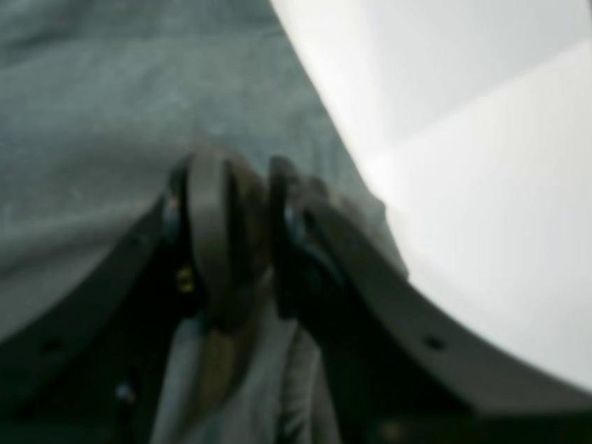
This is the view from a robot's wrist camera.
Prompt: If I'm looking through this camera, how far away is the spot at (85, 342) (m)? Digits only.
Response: 0.053

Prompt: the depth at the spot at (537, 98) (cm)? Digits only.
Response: 15.8

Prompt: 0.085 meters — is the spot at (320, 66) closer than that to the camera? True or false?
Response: false

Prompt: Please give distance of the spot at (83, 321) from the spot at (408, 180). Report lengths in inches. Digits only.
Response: 4.3

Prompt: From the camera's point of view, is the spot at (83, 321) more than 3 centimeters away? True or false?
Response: true

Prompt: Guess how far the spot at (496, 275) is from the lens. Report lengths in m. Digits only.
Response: 0.142

